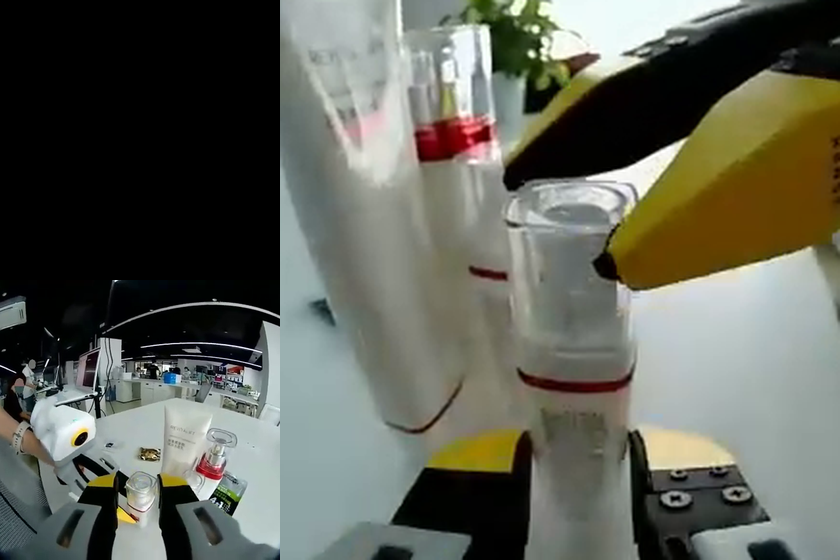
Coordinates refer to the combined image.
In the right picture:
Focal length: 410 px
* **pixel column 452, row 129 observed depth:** 13.5 cm
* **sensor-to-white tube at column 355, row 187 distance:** 9.7 cm
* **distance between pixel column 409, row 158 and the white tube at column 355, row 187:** 2.7 cm
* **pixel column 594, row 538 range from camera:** 13.1 cm
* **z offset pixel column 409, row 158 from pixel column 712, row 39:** 2.6 cm
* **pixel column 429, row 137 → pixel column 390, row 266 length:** 5.0 cm
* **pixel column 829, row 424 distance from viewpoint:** 15.9 cm
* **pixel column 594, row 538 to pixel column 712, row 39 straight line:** 17.0 cm
